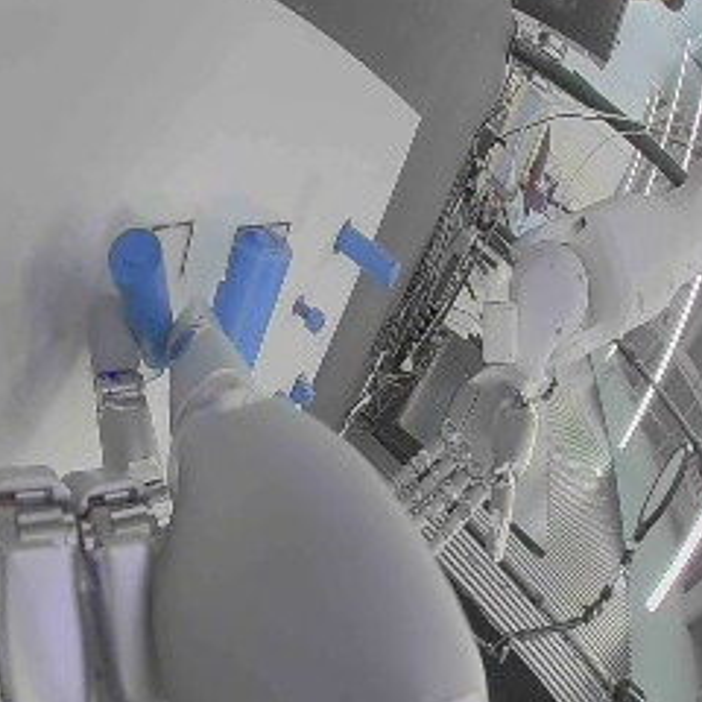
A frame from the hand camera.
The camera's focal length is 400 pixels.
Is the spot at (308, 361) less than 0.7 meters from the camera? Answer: yes
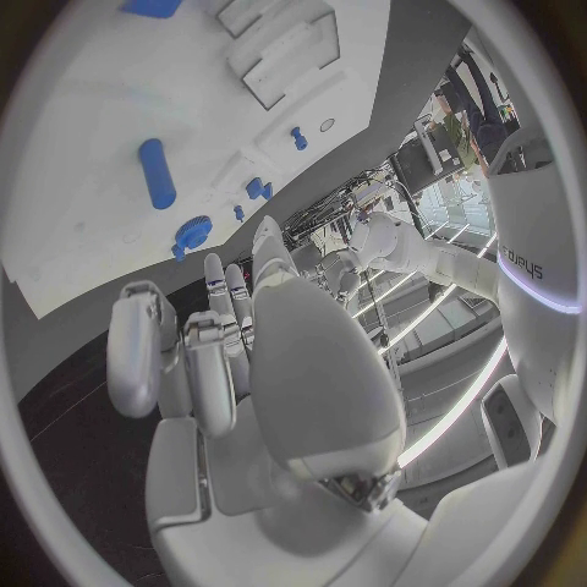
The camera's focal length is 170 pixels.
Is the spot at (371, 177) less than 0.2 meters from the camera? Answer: no
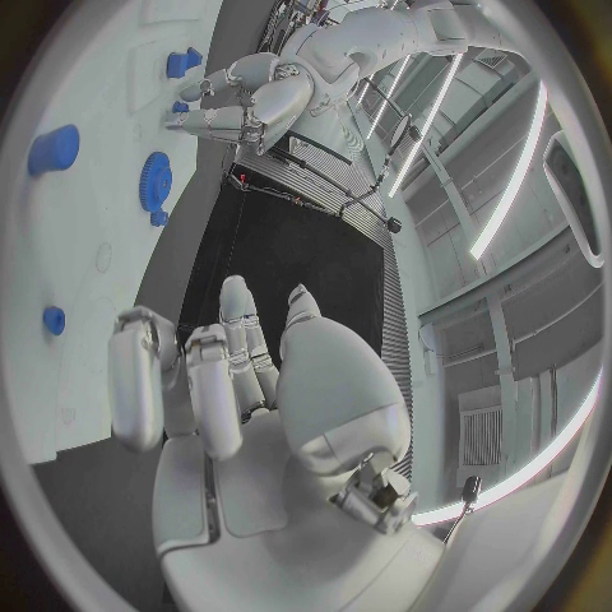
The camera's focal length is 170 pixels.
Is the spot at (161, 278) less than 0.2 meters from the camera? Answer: no
